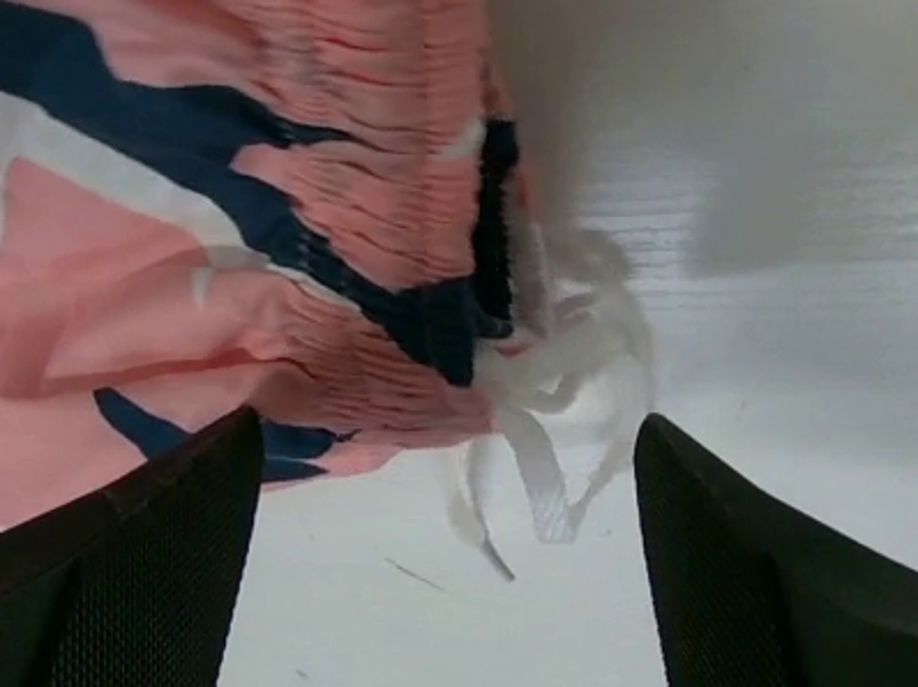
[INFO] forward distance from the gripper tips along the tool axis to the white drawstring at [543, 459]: 24 mm
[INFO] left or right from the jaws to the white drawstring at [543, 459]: Right
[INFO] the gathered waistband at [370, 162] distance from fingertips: 48 mm
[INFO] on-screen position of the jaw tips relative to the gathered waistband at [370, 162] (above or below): Below
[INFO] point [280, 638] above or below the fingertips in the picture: Below
